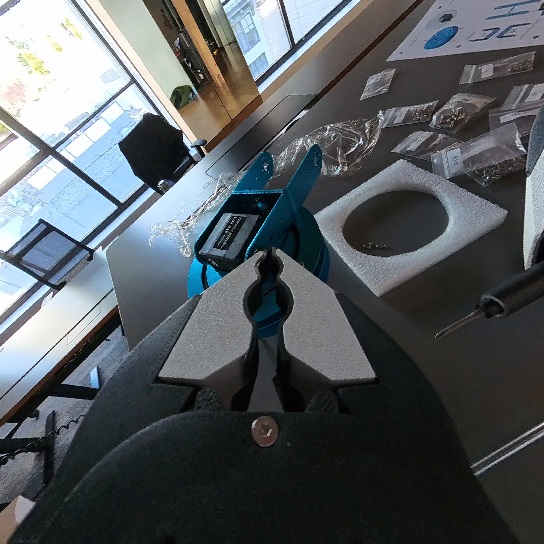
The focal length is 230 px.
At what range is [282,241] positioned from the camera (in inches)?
6.66

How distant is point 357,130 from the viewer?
12.78 inches

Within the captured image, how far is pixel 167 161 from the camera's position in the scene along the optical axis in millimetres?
2274

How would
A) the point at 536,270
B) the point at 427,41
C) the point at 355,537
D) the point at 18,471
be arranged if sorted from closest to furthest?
1. the point at 355,537
2. the point at 536,270
3. the point at 427,41
4. the point at 18,471

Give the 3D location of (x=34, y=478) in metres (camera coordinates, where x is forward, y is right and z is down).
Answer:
(1.741, -1.814, 1.579)

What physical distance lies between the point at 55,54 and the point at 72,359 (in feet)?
9.220

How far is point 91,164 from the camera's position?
104.85 inches

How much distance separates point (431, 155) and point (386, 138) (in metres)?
0.075

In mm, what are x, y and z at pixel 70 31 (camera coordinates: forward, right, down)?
(2122, -1877, -2236)

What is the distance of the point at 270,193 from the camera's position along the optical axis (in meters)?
0.171

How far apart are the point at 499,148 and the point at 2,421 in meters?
2.129

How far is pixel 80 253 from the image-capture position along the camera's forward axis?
201.0 centimetres

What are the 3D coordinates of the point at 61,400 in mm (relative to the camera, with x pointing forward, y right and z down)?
(2101, -1937, 1183)

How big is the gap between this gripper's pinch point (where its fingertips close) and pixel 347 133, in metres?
0.274

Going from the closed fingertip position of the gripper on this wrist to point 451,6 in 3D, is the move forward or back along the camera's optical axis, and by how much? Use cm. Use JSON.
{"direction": "forward", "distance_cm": 21.9}

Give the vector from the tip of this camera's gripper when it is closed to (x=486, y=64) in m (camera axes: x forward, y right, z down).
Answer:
(0.130, 0.267, -0.244)

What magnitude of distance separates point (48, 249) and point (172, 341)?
2.599 m

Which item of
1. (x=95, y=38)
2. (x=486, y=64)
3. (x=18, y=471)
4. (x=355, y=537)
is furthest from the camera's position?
(x=95, y=38)

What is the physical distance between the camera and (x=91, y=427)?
0.055m

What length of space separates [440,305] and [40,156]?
3.571 m

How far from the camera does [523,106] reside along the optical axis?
231 mm

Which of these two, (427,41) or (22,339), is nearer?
(427,41)

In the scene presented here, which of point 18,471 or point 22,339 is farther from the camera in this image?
point 18,471

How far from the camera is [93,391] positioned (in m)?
1.888

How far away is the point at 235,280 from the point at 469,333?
6.63 inches

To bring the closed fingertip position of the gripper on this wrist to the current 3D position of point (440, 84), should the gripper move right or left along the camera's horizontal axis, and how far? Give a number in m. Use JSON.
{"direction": "right", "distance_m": 0.225}

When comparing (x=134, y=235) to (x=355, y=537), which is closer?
(x=355, y=537)
